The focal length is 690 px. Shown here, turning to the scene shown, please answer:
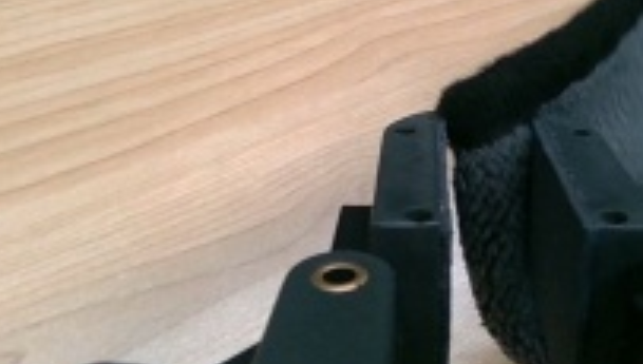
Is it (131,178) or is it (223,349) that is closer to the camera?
(223,349)

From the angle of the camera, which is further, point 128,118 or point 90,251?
point 128,118

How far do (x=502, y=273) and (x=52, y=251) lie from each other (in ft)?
0.469

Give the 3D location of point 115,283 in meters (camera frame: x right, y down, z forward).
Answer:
(-0.055, 0.027, 0.198)

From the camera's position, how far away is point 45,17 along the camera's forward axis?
0.831ft

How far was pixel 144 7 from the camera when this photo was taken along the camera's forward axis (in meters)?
0.262

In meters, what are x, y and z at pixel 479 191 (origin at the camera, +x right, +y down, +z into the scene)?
(0.024, 0.001, 0.101)

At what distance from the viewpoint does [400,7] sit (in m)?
0.281

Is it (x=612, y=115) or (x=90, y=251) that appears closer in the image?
(x=612, y=115)

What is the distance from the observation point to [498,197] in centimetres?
9.9

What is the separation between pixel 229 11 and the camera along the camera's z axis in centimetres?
26.7

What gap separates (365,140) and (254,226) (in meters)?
0.050

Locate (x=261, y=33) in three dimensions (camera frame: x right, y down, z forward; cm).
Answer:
(-2.2, -5.6, 26.1)

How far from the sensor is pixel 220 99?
0.241 m

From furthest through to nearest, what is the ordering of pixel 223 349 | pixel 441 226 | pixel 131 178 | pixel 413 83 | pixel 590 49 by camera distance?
pixel 413 83 > pixel 131 178 > pixel 223 349 > pixel 590 49 > pixel 441 226

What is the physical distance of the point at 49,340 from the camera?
188 millimetres

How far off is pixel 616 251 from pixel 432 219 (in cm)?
2.0

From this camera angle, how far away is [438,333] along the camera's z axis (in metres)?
0.078

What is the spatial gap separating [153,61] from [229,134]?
0.041m

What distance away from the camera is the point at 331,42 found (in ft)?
0.863

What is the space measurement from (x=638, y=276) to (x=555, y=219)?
0.014 m

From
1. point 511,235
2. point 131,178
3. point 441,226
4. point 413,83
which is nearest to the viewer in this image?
point 441,226

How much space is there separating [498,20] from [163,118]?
14.4cm
